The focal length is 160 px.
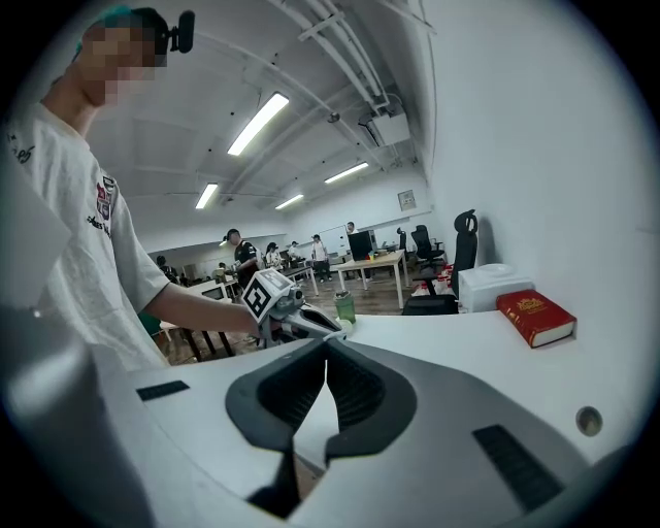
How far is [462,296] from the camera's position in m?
0.66

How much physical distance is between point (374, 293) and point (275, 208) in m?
5.12

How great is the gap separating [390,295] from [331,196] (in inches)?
166.45

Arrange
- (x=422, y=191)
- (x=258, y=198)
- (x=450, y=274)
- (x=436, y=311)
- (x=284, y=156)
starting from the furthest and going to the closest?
(x=258, y=198) → (x=422, y=191) → (x=284, y=156) → (x=450, y=274) → (x=436, y=311)

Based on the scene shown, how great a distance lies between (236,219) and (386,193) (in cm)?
514.0

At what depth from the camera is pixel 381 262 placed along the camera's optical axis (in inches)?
87.13

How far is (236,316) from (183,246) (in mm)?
5217

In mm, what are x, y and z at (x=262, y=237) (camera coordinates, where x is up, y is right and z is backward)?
(946, -2493, -5705)

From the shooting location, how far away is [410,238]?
4.54 metres

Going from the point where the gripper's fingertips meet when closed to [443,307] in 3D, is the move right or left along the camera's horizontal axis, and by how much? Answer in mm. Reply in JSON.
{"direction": "right", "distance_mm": 767}

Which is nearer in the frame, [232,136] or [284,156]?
[232,136]

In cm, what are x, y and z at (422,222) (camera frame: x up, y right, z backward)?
(122.6, 290.5, -426.3)

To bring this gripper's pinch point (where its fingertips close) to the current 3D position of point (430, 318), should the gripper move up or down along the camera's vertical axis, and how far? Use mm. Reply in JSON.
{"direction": "down", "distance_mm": 177}

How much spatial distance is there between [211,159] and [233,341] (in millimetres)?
3825

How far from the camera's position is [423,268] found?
3.74 metres

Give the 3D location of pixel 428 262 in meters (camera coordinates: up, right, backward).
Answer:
(-0.005, 2.766, -3.828)

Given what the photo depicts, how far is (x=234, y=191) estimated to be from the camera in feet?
13.53

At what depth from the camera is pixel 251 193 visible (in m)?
4.69

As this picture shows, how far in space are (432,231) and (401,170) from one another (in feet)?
6.91

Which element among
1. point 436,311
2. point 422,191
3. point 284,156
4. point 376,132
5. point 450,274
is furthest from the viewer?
point 422,191

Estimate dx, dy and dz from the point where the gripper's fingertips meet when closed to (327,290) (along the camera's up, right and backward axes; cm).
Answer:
(-70.5, 1.0, -405.1)

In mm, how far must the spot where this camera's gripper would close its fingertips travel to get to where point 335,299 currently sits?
599

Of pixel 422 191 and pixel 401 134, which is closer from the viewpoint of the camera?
pixel 401 134

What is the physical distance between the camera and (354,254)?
281.4cm

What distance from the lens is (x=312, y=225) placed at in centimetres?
617.9

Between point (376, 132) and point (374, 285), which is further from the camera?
point (374, 285)

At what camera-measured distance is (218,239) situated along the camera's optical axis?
442.6cm
